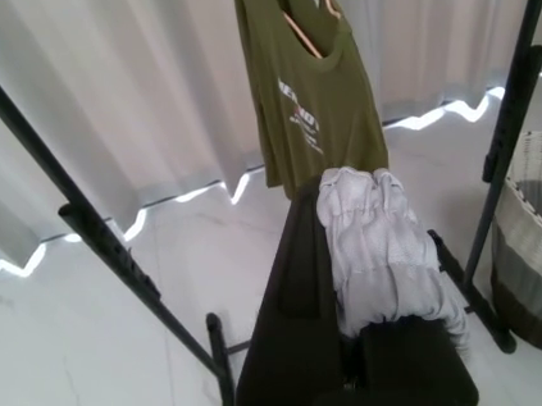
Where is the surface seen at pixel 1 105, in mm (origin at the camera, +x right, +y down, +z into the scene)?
(-305, -111, 484)

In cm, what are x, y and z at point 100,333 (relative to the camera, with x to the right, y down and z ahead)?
(-51.5, 39.7, 128.6)

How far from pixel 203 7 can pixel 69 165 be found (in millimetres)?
635

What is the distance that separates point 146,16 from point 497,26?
46.06 inches

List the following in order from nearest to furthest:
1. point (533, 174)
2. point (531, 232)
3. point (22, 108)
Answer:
point (531, 232), point (533, 174), point (22, 108)

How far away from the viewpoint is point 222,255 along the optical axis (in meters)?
1.390

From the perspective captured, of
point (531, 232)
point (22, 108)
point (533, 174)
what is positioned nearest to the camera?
point (531, 232)

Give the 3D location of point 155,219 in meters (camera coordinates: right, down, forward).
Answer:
(-0.423, 0.062, 1.559)

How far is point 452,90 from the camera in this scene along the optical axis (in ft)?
5.208

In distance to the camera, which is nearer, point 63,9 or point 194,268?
point 63,9

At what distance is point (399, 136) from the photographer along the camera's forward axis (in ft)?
5.218

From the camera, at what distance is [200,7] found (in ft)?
3.775

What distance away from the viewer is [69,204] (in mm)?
595

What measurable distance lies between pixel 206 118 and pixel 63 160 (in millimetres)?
456

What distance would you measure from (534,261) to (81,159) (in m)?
1.260

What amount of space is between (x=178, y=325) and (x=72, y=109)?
0.766 m

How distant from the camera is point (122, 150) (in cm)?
139.8

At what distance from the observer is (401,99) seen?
1547 mm

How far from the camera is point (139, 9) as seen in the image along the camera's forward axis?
109.8 centimetres

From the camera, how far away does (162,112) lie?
132.5 cm

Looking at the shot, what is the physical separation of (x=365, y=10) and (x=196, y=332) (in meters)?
1.070

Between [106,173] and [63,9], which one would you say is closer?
[63,9]

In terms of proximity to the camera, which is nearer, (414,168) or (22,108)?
(22,108)
